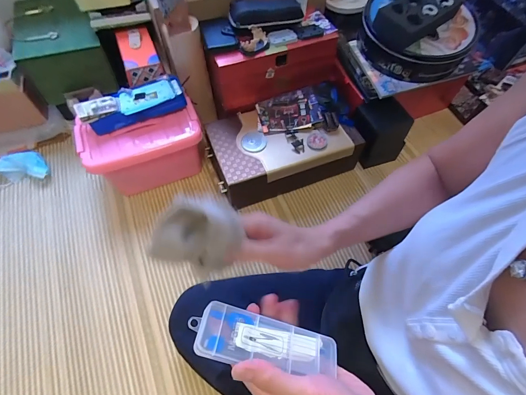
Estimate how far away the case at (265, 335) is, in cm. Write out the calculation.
Endpoints: (197, 325), (336, 365)
Actual size ≈ 12.7 cm
Size in the image = sqrt((336 - 197)^2 + (365 - 325)^2) = 145 px
Focal length ≈ 290 px
Distance = focal length * actual size / size in the image = 290 * 12.7 / 145 = 25.4 cm
